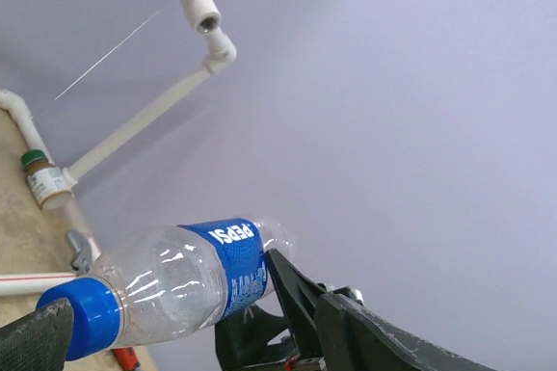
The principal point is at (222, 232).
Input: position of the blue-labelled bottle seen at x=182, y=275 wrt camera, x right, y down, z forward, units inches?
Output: (-0.8, 0.8, 8.1)
